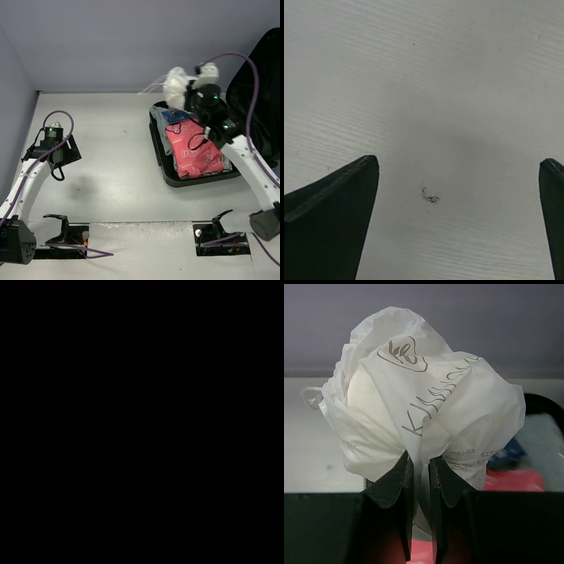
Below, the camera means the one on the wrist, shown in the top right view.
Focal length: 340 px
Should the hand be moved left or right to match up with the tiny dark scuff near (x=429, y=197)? left
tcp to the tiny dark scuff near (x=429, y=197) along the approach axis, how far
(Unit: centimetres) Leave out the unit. 4.8
